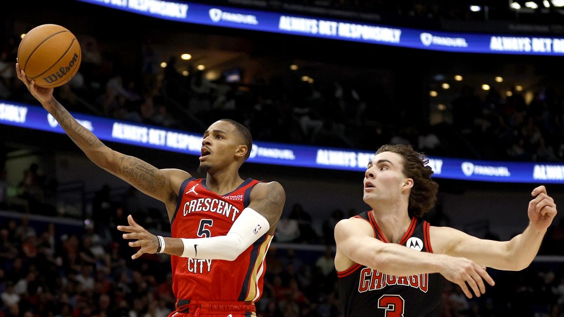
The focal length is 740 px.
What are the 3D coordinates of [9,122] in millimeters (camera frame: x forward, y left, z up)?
(14867, 5481, 722)

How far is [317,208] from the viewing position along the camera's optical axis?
2253 cm

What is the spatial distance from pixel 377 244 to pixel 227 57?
21.4 m

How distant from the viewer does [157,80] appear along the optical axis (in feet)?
62.8

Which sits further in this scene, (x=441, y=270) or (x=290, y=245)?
(x=290, y=245)

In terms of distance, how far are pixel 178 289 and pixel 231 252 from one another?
0.69 meters

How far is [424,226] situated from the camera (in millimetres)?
4523

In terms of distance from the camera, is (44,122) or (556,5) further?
(556,5)

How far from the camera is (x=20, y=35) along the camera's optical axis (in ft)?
63.3

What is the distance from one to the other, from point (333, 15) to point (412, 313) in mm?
18087

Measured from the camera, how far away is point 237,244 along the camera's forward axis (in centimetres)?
471

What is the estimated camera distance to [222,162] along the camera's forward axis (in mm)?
5438

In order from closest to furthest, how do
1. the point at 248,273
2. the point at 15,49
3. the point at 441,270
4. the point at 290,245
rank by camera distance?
the point at 441,270, the point at 248,273, the point at 15,49, the point at 290,245

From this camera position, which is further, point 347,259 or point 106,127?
point 106,127

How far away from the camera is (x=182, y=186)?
17.6 feet

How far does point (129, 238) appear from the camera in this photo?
12.6 feet

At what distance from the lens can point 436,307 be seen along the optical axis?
4.32m

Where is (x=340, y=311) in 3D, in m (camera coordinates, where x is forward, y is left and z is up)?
(15.43, -1.22, -3.21)

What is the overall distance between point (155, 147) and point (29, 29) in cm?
552

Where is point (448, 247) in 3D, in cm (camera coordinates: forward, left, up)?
(439, -99, -53)

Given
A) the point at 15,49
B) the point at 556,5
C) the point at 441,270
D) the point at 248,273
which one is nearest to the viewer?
the point at 441,270

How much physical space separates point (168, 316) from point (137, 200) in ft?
39.4

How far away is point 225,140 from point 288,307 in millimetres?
9905
